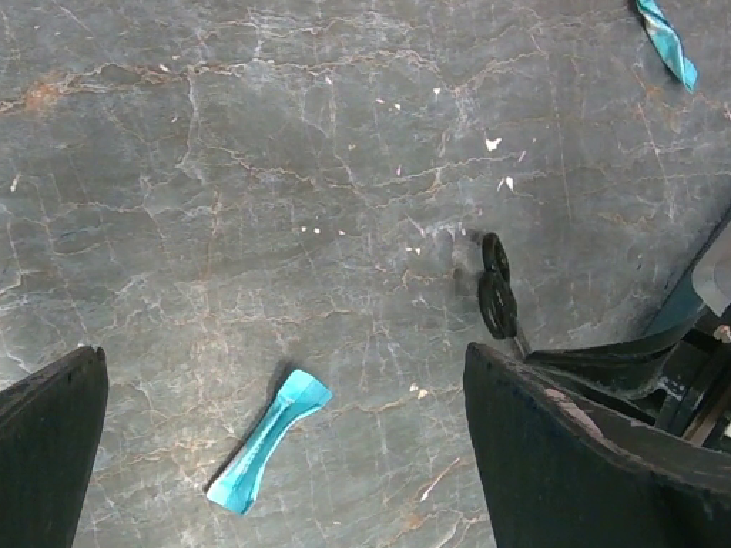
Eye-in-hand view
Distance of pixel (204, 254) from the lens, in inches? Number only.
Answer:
10.7
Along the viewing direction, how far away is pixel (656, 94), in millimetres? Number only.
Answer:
418
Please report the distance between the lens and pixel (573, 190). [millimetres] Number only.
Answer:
388
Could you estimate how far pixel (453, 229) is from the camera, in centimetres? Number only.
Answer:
34.4
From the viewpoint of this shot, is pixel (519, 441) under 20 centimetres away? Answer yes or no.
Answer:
yes
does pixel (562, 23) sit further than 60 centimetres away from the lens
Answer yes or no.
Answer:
no
